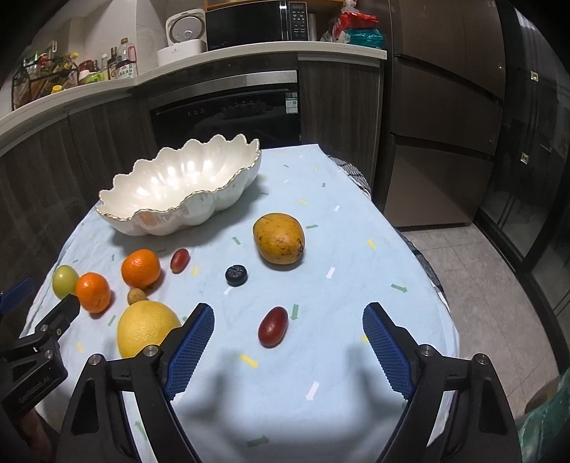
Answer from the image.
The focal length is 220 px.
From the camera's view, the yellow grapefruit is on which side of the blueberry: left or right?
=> left
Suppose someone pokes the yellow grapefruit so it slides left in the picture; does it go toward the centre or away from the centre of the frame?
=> away from the centre
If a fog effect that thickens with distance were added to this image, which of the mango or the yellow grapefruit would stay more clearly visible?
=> the yellow grapefruit
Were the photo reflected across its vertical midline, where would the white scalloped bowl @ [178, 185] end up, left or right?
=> right
